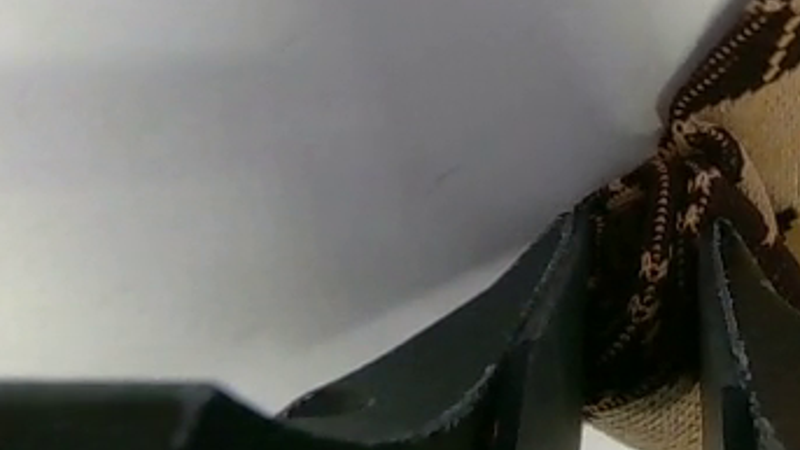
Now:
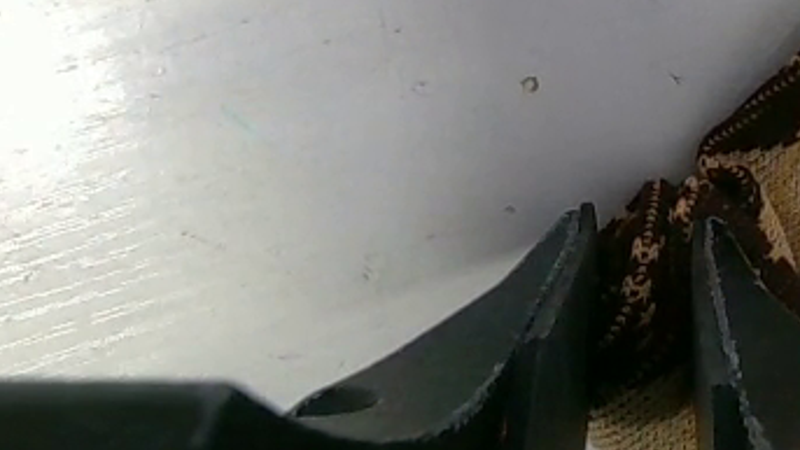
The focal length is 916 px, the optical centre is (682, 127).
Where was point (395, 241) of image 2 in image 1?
[672, 52]
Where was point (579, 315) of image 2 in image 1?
on the gripper
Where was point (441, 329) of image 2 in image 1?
on the gripper
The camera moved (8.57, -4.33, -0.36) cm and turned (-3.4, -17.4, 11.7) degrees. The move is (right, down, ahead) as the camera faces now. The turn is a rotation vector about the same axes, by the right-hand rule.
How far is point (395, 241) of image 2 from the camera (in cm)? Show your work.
In image 1: (672, 52)
Lens distortion: small
Corrected for the turn = (672, 52) rotated by (3.4, 17.4, -11.7) degrees = (935, -33)
Parallax in x = 935 - 395 = 540 px
Pixels from centre = 935 - 682 = 253 px
Depth = (focal length * move right - pixels from centre * move ahead) / parallax = (916 * 8.57 - 253 * (-0.36)) / 540 = (7850.12 - (-91.08)) / 540 = 7941.2 / 540 = 14.7 cm
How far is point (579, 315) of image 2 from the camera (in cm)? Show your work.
In image 1: it moves with the camera, so can't triangulate
Estimated depth: about 13.5 cm
